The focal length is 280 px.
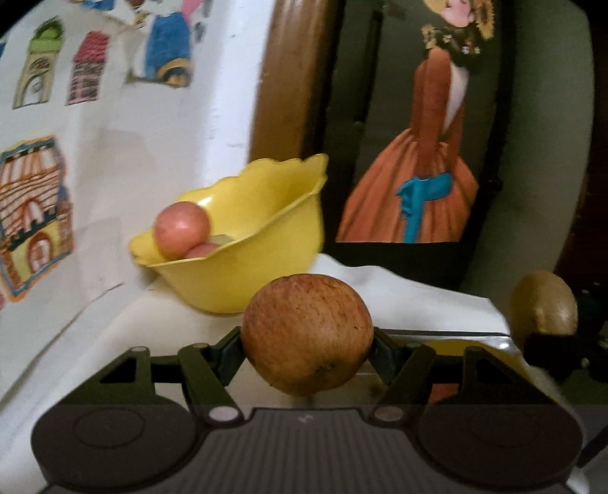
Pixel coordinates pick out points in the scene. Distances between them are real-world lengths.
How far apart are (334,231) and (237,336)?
626 millimetres

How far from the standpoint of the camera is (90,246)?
0.654ft

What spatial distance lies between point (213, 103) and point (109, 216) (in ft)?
0.845

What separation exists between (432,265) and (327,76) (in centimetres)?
77.5

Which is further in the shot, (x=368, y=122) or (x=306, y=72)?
(x=368, y=122)

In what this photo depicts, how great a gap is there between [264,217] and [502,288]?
1214mm

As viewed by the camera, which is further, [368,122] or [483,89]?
[483,89]

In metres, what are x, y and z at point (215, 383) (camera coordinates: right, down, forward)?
(-0.027, 0.036, 0.076)

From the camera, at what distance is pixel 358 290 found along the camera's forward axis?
1.250ft

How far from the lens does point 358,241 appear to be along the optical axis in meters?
0.789

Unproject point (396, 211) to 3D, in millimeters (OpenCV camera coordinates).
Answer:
(265, -158, 794)

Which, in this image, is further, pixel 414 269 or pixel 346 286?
pixel 414 269

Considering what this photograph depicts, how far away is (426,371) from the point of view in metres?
0.082

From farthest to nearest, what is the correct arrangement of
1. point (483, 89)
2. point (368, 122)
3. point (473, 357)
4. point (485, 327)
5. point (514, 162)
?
point (514, 162) > point (483, 89) > point (368, 122) > point (485, 327) > point (473, 357)

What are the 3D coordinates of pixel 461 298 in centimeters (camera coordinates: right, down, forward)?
(25.4, 5.5, 41.1)

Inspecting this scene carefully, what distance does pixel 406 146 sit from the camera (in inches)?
27.42

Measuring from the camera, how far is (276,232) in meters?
0.211

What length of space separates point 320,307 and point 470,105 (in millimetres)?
976

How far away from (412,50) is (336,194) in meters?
0.472

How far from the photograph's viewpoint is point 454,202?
0.893 m

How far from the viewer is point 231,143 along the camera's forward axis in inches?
16.04

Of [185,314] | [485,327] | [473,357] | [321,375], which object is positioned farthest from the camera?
[485,327]

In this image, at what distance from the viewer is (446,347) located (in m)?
0.211
